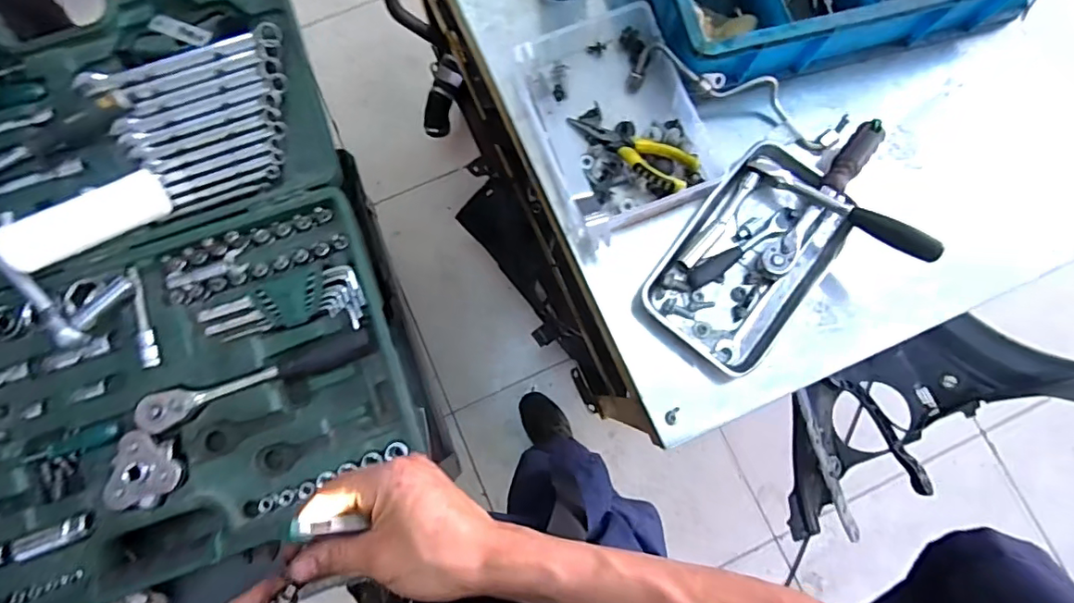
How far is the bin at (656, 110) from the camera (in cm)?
62.3
